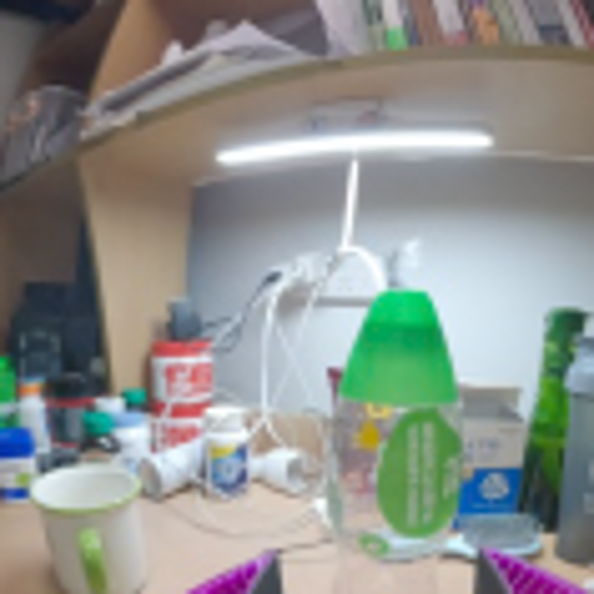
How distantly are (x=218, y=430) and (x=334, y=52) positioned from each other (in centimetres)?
43.3

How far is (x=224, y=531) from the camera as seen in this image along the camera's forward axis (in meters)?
0.409

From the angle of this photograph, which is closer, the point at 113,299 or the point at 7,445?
the point at 7,445

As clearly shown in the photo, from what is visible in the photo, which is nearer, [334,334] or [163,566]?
[163,566]

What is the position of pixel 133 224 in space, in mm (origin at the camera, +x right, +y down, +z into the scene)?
(-259, -123, 655)

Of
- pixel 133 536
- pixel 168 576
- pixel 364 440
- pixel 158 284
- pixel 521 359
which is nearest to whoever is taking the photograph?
pixel 364 440

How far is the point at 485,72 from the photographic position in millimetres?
320

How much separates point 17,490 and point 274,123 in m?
0.526

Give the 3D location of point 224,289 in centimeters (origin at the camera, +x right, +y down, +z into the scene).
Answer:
(-13.5, -1.7, 80.8)

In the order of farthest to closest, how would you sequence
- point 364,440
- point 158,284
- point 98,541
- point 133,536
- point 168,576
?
point 158,284
point 168,576
point 133,536
point 98,541
point 364,440

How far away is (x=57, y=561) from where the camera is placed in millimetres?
260

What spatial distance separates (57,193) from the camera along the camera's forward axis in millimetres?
751

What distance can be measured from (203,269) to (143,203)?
8.06 inches

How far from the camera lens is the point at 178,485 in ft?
1.650

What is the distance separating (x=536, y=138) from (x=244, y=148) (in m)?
0.332

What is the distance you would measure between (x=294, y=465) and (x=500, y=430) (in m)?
0.264

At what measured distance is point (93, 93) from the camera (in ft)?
1.772

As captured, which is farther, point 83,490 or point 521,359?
point 521,359

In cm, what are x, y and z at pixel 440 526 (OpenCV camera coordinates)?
(5.8, 9.5, 15.9)

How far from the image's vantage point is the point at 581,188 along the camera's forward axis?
55.2 cm

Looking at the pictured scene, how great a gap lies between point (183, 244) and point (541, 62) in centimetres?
62.0

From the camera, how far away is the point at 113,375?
24.55 inches

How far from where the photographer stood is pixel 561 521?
32.8cm
